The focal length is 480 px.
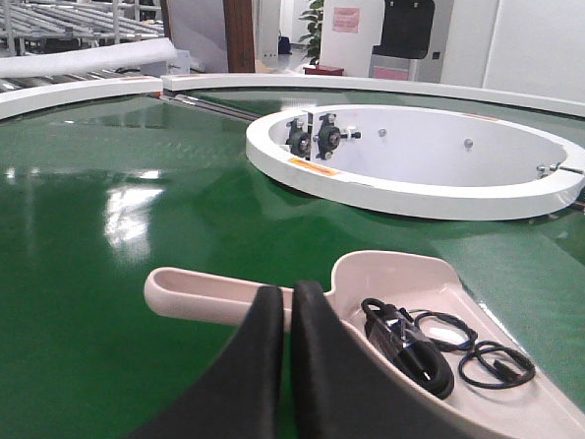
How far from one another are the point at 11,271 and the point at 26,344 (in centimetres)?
11.9

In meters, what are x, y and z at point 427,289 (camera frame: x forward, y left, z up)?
(0.465, -0.127, -0.066)

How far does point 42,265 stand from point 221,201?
24.3cm

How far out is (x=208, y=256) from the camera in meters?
0.506

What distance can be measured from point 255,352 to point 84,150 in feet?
2.628

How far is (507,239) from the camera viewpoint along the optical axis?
597 millimetres

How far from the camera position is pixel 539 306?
1.530 ft

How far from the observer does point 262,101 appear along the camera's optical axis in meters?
1.336

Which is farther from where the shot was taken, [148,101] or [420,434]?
[148,101]

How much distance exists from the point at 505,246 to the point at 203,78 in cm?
108.7

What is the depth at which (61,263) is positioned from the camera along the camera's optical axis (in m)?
0.468

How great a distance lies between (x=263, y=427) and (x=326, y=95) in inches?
59.65

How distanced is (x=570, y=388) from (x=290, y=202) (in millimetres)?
388

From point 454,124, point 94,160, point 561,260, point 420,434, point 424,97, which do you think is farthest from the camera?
point 424,97

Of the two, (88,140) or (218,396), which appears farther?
(88,140)

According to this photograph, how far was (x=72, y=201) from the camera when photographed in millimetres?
602

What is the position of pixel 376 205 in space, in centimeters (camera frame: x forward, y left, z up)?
(63.5, -10.9, 1.9)

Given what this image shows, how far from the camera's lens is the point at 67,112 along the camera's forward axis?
1.034 metres

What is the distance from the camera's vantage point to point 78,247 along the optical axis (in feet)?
1.633

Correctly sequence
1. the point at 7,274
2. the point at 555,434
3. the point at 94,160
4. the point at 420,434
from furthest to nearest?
the point at 94,160
the point at 7,274
the point at 555,434
the point at 420,434

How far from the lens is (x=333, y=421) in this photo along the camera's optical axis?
2.71 inches

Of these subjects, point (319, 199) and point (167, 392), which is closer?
point (167, 392)

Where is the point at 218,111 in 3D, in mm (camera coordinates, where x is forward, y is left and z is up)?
(1168, 181, 263)
